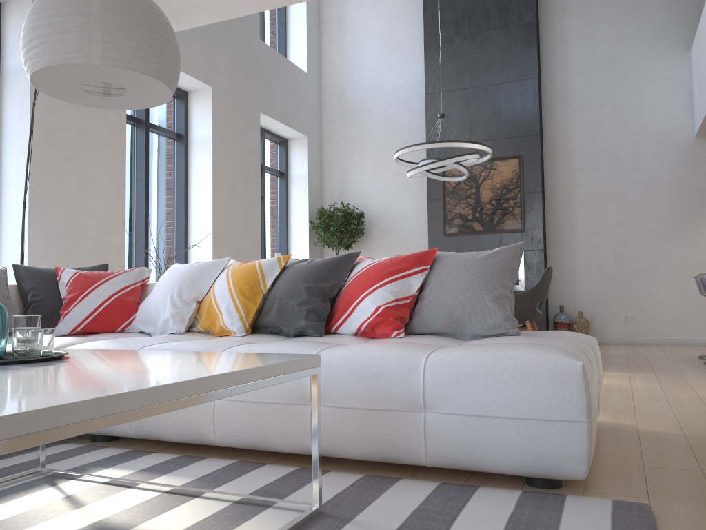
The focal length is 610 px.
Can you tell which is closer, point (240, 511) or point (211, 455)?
point (240, 511)

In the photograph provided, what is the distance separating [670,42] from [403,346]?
7176 mm

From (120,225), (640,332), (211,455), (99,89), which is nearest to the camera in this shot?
(211,455)

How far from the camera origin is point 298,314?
112 inches

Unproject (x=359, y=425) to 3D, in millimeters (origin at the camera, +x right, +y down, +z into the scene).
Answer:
(22, 540, 2059)

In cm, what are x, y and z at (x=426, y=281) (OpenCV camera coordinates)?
(34, 8, 279)

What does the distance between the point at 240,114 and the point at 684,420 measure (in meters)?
5.88

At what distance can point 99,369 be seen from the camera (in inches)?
55.4

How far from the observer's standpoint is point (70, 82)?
2391 millimetres

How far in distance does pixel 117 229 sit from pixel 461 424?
14.4 feet

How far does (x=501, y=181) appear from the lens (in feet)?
26.0

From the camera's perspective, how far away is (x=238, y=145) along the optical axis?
7.29m

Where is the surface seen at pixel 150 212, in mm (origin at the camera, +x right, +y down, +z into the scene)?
(-2161, -563, 6531)

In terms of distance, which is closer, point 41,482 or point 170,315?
point 41,482

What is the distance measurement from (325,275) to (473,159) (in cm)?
394

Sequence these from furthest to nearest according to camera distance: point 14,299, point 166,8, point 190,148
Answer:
1. point 190,148
2. point 166,8
3. point 14,299

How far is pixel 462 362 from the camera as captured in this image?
1.96 metres

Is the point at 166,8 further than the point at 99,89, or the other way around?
the point at 166,8

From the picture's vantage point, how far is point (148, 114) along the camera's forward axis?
6.37 meters

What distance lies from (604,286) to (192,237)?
5.06 metres

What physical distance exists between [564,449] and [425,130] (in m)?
7.34

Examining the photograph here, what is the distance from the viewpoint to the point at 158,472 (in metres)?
2.11

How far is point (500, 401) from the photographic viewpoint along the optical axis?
1877 millimetres
